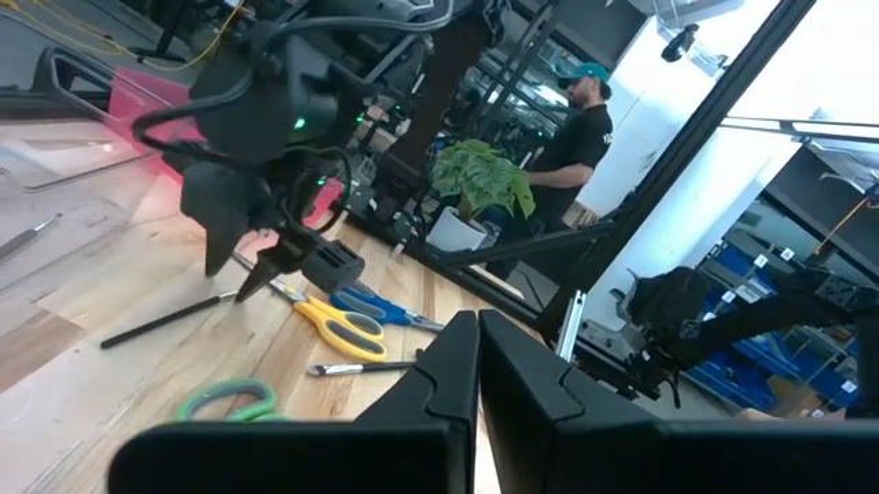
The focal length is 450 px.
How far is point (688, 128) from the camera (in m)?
0.722
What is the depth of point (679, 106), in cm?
364.5
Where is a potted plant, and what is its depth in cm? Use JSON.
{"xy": [474, 173], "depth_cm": 77.5}
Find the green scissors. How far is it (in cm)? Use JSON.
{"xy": [257, 409], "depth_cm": 29.9}
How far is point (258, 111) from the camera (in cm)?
25.1
